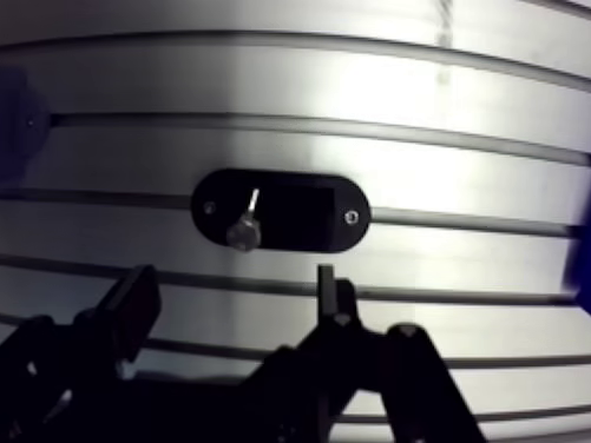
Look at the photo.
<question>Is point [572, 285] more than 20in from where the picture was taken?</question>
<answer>No</answer>
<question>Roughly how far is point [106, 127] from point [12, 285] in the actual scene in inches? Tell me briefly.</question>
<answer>approx 5.7in</answer>
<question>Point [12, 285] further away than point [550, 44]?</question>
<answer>Yes</answer>
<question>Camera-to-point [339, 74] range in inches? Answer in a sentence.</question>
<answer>It's about 9.8in away.</answer>
